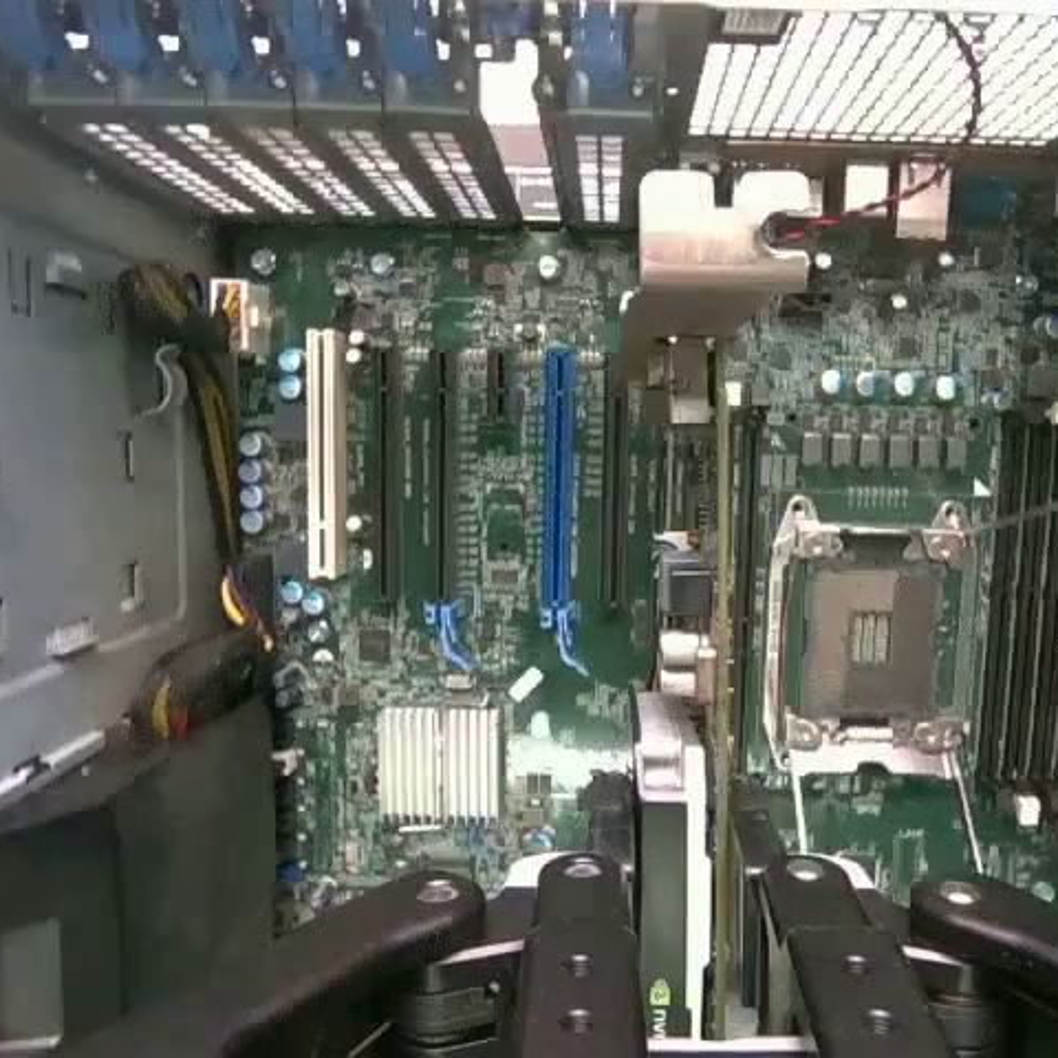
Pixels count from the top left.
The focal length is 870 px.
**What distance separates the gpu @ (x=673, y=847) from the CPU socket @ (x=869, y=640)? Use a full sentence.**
As the crow flies, the gpu to the CPU socket is 21 cm.

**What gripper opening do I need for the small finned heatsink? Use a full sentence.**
The real-world width of the small finned heatsink is close to 5 cm.

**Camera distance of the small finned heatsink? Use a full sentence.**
The small finned heatsink is at a depth of 32 cm.

